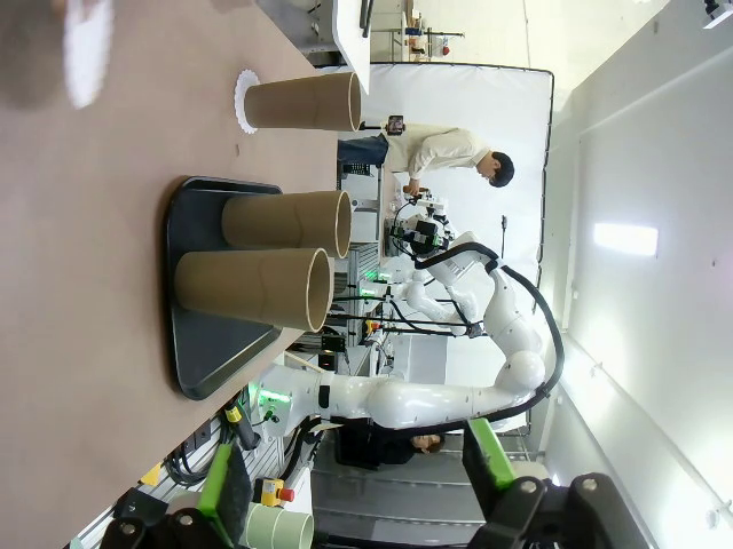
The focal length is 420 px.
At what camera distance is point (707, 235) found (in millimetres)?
1593

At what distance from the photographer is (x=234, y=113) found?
0.519 m

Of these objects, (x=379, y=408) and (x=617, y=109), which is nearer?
(x=379, y=408)

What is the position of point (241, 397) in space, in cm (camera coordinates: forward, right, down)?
(87.5, -26.3, 25.4)

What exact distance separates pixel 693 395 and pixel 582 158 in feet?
8.516

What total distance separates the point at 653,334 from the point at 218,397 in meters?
2.549

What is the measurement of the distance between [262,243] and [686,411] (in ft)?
7.454

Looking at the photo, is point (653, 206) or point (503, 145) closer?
point (653, 206)

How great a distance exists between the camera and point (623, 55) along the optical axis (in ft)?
7.880

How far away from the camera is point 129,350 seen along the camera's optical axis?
1.158 feet

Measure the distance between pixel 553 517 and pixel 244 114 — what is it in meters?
0.592

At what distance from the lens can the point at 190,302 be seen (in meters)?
0.422

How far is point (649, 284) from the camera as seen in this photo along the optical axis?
2201mm

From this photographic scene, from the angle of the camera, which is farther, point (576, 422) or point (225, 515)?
point (576, 422)

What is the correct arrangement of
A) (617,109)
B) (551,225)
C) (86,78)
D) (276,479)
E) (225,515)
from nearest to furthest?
1. (225,515)
2. (86,78)
3. (276,479)
4. (617,109)
5. (551,225)

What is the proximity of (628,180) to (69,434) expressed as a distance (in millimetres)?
3263

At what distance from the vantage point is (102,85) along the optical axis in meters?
0.275

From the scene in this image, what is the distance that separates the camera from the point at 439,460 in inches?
165.88

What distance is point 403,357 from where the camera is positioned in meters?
2.625

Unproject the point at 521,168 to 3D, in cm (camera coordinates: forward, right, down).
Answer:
(330.8, 139.6, -98.7)

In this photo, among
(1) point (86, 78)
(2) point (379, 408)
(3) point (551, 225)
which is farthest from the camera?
(3) point (551, 225)

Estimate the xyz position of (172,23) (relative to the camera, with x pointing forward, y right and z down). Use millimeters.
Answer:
(347, -198, -275)

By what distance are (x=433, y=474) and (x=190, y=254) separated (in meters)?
4.208
